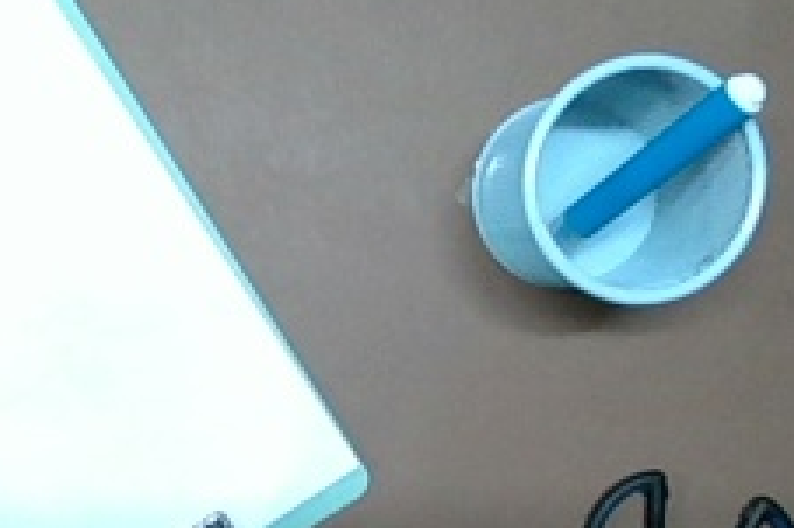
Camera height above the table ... 59.2 cm
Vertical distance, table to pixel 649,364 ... 0.0 cm
